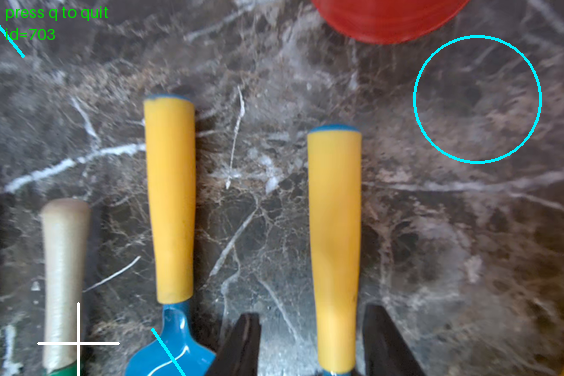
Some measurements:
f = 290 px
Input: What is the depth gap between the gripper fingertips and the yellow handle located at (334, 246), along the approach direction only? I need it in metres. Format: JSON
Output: {"result_m": 0.037}
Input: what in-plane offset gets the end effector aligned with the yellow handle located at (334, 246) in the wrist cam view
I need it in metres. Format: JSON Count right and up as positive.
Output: {"right_m": 0.008, "up_m": 0.001}
